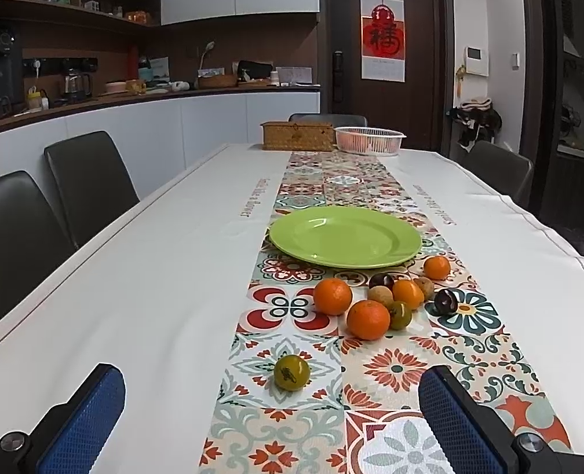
Need depth of point <301, 110> from the camera. Use a full sentence.
Answer: The z-distance from the camera to point <301, 110> is 7.1 ft.
What's the length of the vector from point <237, 237> to point <438, 206>? Use a full sentence.
Answer: Taking depth into account, point <237, 237> and point <438, 206> are 1.4 ft apart.
Report the depth value at point <237, 237>. Use a full sentence.
Answer: The distance from the camera to point <237, 237> comes out to 1.8 ft.
Judge whether point <166, 136> lies more than 10 ft away from the camera. Answer yes or no.
Answer: no
Depth to point <438, 206>, please. Use a full sentence.
Answer: Point <438, 206> has a depth from the camera of 2.3 ft.
Checking: how far is point <396, 344> from my camera right now? Use a full sentence.
Answer: Point <396, 344> has a depth from the camera of 1.0 ft.
Tell me which of point <406, 50> and point <149, 4> sits nearer to the lens. Use a full sentence.
Answer: Measured from the camera, the closer of point <406, 50> and point <149, 4> is point <149, 4>.
